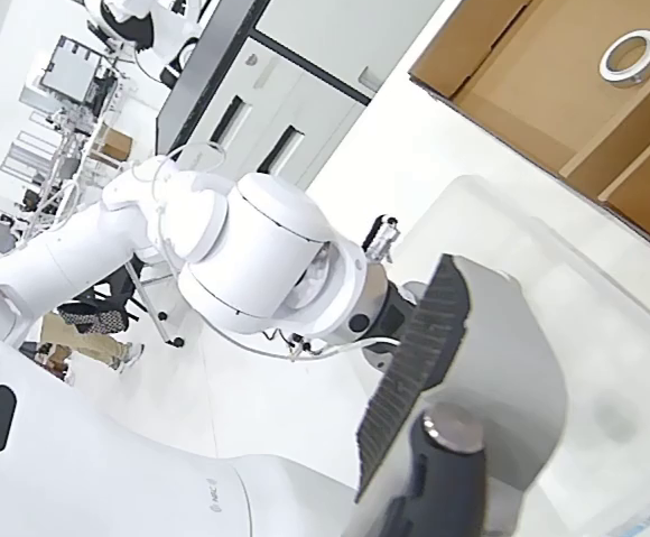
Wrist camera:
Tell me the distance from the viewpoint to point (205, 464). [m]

0.550

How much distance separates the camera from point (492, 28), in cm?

71.6

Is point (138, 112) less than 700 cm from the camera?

Yes

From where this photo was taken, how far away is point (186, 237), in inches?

14.4

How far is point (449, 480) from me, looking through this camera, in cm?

7.5

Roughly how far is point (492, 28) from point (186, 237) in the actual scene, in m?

0.528

